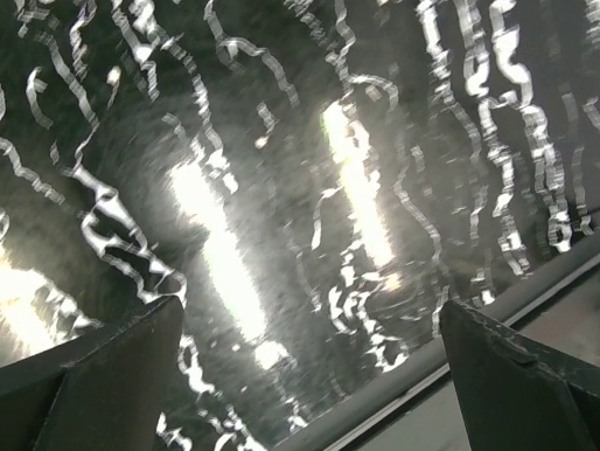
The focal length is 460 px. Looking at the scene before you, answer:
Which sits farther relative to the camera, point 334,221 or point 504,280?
point 504,280

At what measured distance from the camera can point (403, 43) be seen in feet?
1.080

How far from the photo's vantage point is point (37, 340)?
247mm

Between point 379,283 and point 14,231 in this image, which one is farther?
point 379,283

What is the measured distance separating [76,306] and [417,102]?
26.5 cm

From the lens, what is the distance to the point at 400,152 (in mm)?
336

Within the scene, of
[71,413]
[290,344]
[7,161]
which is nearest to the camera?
[71,413]

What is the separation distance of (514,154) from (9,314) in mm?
380

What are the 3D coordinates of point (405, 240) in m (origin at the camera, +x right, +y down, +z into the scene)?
(0.081, 0.011, 0.344)

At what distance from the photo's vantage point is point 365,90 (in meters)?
0.319

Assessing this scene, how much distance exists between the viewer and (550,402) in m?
0.079

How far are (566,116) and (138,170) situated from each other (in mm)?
370

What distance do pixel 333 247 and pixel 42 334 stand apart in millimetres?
183

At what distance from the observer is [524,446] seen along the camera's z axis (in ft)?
0.288

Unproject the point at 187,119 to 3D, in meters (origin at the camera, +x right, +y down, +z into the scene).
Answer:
(-0.065, -0.061, 0.272)

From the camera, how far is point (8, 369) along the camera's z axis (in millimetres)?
82

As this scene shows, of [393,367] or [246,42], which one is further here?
[393,367]

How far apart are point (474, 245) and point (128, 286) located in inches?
10.55

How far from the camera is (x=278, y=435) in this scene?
12.28 inches

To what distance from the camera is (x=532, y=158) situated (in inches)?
15.49

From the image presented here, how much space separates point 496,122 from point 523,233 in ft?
0.334

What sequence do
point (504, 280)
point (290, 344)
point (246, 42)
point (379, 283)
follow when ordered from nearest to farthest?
point (246, 42)
point (290, 344)
point (379, 283)
point (504, 280)

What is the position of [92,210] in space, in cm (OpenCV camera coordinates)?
(-11.4, -0.8, 25.5)
